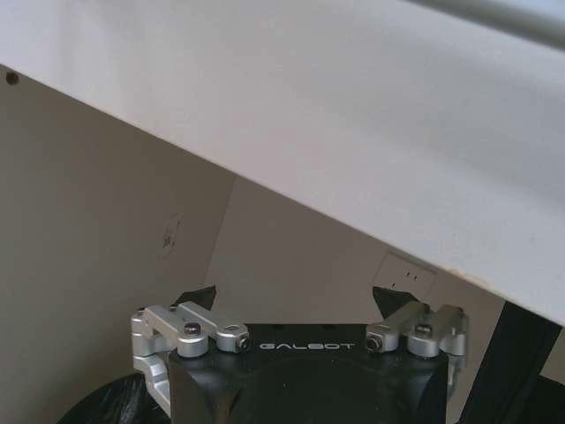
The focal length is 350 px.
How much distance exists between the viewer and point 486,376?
1.014 ft
